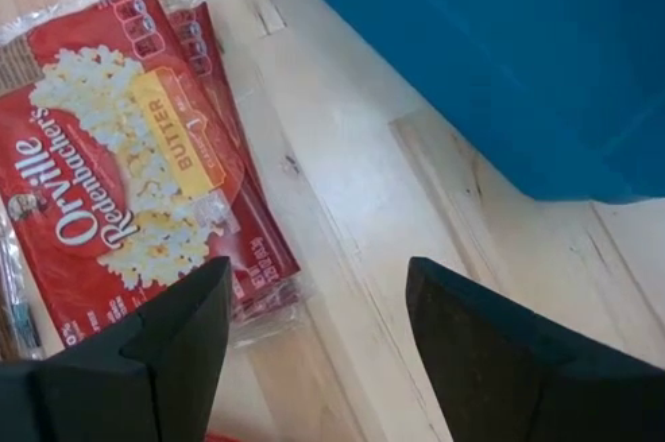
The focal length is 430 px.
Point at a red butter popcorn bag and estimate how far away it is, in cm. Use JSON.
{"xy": [130, 193], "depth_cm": 18.9}
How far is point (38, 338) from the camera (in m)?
0.206
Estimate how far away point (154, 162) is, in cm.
19.2
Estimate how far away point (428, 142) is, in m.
0.222
